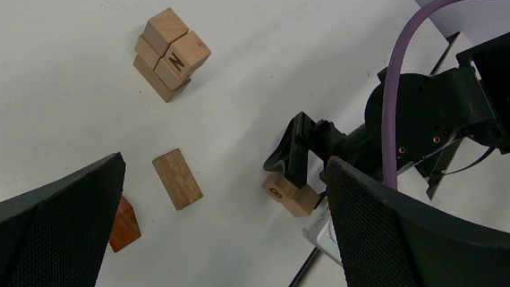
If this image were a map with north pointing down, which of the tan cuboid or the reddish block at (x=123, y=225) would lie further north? the reddish block
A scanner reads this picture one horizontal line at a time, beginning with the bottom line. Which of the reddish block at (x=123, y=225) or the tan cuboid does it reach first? the reddish block
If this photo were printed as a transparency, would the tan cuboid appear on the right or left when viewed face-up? left
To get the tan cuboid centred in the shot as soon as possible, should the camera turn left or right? left
